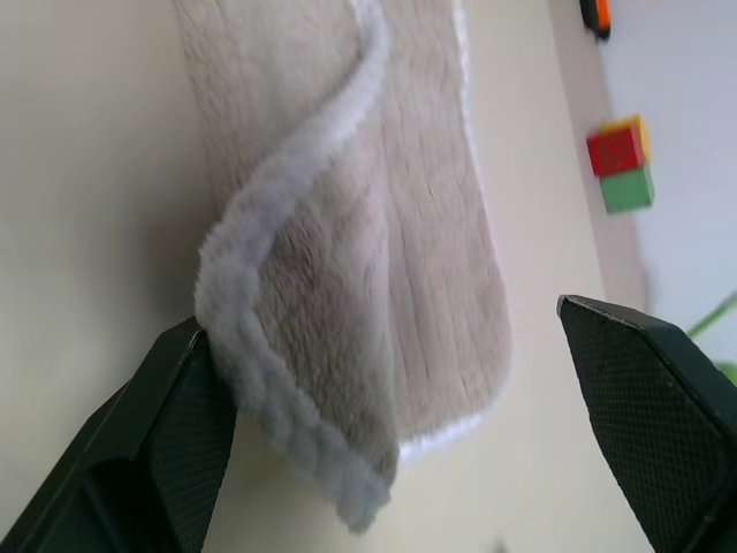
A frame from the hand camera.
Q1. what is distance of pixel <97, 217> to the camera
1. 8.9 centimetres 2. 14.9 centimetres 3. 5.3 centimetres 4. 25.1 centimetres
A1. 1

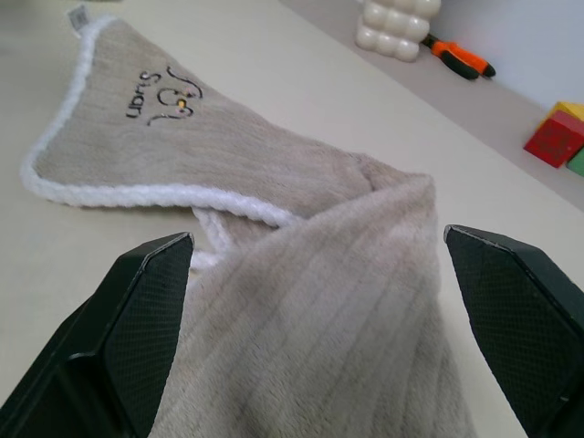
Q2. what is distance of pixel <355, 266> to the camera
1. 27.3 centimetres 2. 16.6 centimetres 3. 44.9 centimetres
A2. 2

